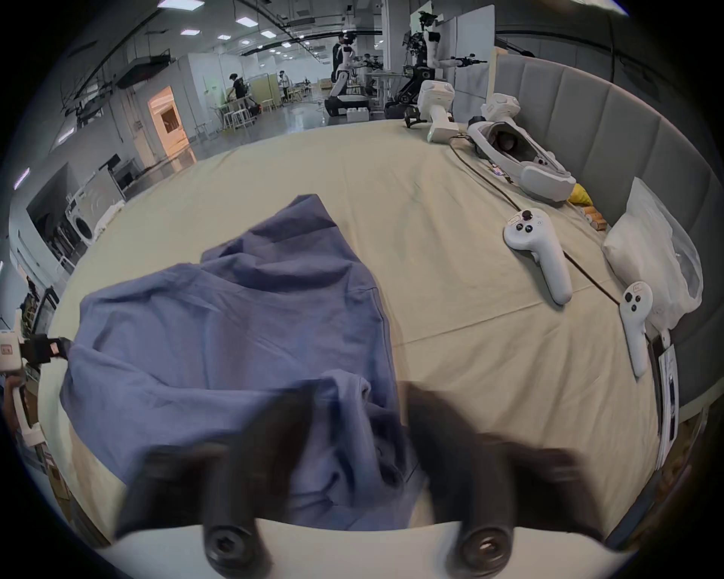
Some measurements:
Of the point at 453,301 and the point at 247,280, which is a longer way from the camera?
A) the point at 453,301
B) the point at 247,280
A
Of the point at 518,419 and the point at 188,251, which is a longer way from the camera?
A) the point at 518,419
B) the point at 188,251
B
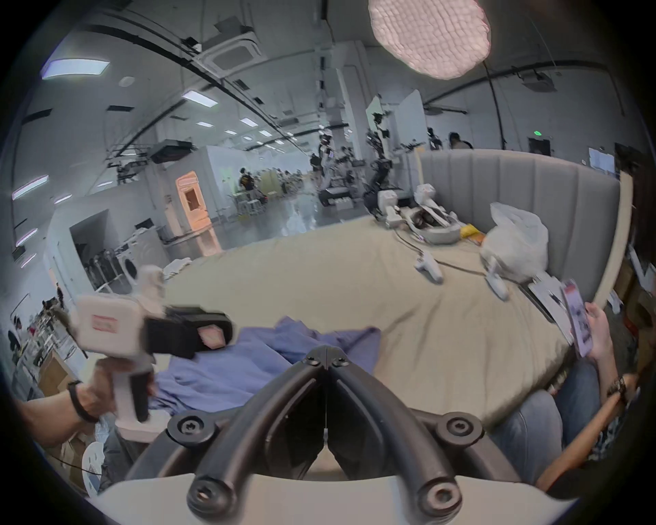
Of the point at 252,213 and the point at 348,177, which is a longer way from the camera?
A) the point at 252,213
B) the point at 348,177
A
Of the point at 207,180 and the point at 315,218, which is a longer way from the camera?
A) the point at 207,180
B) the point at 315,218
A
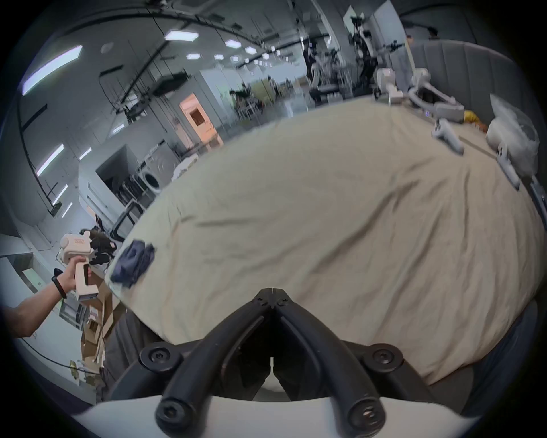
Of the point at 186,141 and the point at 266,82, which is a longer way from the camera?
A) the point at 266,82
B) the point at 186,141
B
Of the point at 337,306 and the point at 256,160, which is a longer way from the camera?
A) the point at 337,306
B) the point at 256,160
B
